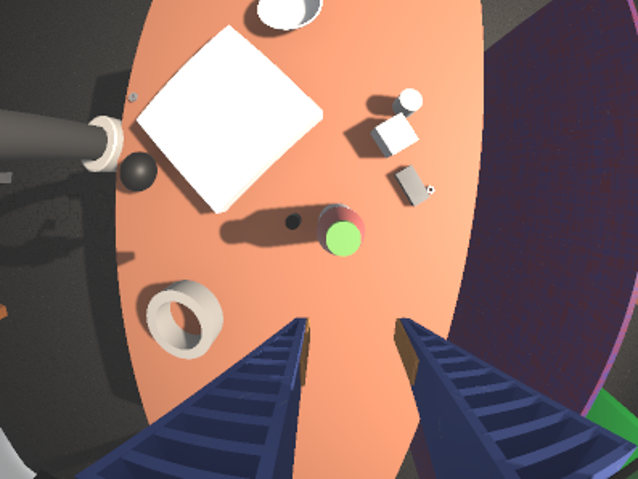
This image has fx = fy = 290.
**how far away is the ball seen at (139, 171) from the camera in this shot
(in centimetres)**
~32.6 centimetres.

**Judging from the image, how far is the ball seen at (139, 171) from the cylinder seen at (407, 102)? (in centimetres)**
~35.0 centimetres.

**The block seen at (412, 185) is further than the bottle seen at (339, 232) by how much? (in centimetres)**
~11.5 centimetres.

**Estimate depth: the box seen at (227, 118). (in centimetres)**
~32.8 centimetres.

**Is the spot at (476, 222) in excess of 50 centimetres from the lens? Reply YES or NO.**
YES.

